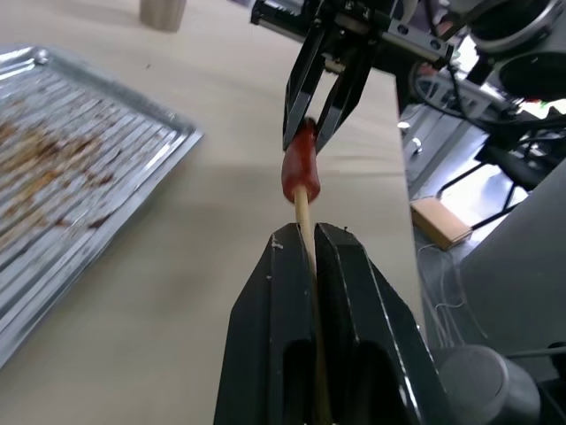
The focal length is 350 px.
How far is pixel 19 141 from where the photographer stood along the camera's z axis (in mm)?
203

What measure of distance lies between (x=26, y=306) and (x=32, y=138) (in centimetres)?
11.9

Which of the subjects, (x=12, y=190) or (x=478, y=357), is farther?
(x=478, y=357)

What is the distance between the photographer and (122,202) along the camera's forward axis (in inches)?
7.64

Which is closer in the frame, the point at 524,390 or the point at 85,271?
the point at 85,271

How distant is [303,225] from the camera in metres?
0.100

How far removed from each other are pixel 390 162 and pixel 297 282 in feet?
1.112

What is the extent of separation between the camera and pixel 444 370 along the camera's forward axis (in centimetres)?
35.8

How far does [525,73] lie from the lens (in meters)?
0.280

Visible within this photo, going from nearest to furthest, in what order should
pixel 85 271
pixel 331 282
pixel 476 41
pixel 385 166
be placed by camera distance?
1. pixel 331 282
2. pixel 85 271
3. pixel 476 41
4. pixel 385 166

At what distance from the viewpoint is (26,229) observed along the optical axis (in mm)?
161

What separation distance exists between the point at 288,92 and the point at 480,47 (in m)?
0.208

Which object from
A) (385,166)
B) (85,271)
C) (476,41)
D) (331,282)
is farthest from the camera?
(385,166)

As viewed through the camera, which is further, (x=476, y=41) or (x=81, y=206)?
(x=476, y=41)

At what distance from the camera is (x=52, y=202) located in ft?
0.585

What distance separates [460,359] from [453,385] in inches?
1.17

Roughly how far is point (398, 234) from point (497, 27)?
6.88 inches

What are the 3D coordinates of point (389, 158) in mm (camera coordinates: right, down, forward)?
(125, -62, 387)

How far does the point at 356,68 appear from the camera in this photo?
18.3cm

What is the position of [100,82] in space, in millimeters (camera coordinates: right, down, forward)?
(-141, -104, 275)

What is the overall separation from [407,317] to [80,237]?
15.9 cm

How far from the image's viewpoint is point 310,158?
0.144 meters

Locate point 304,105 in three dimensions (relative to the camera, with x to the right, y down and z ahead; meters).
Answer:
(0.013, -0.052, 0.169)
